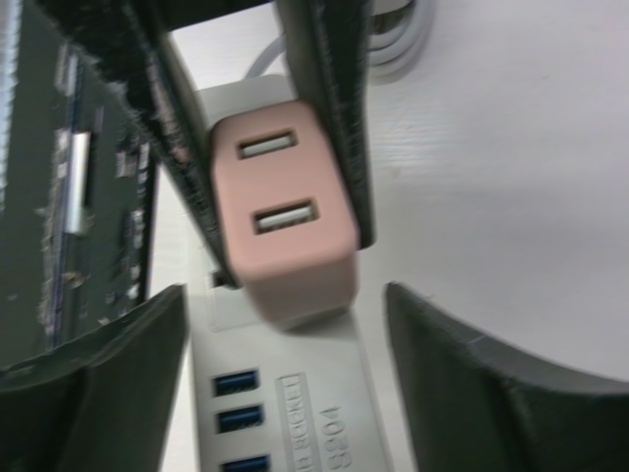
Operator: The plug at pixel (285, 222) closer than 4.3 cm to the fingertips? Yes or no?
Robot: no
